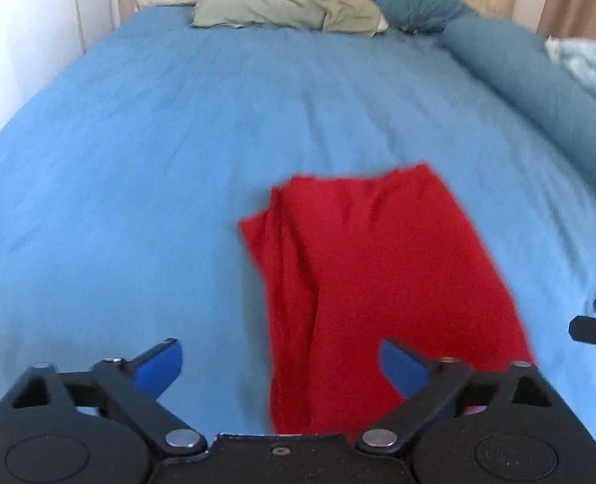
For the surface at <353, 398> versus the surface at <33, 241>, closer to the camera is the surface at <353, 398>.
The range from the camera to the blue bed sheet located at <128, 189> is 33.5 cm.
Measured from the camera, the closer of the folded red cloth located at <379, 269> and the surface at <525, 245> is the folded red cloth located at <379, 269>.
Of the surface at <549, 241> and the surface at <294, 291>, the one farther from the camera is the surface at <549, 241>.
The direct distance between the surface at <294, 291> and the folded red cloth located at <379, 269> works out to 8.2 cm.
The picture puts the surface at <561, 343> at a depth of 26.2 cm.
Relative to the camera, the surface at <482, 330> sits at a depth of 25.4 cm.
